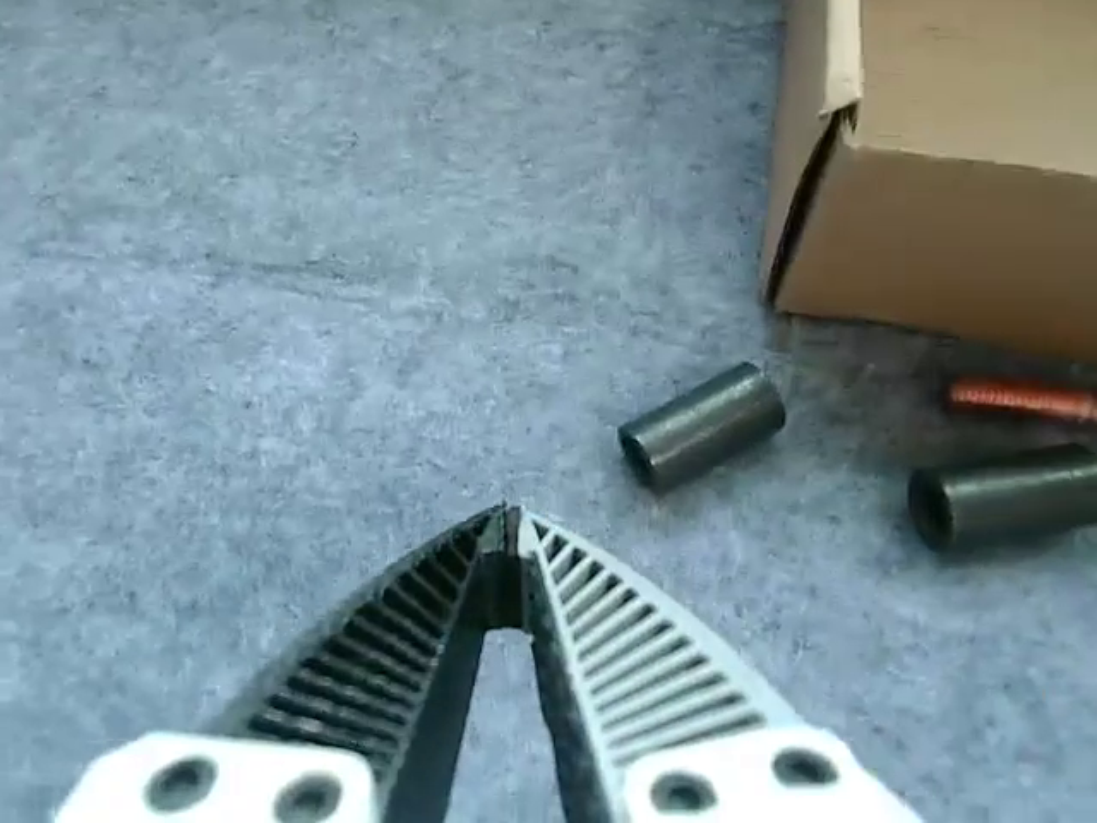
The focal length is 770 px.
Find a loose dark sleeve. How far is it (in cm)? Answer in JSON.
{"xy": [703, 426], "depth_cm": 16.7}
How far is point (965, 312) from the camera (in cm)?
17.4
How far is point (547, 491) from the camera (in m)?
0.18
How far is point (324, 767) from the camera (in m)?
0.07
